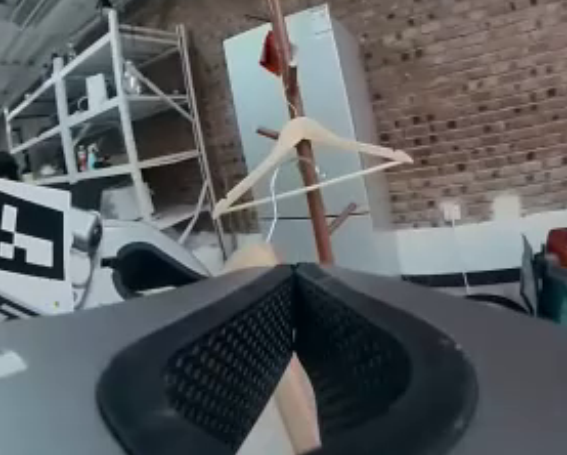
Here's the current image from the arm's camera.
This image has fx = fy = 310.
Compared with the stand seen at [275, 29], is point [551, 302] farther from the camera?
Yes
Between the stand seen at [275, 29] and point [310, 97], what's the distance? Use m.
0.565 m
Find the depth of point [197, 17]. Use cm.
185.4 cm
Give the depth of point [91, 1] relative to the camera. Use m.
2.040 m
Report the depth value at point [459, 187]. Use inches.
59.3 in
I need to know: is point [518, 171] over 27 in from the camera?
Yes
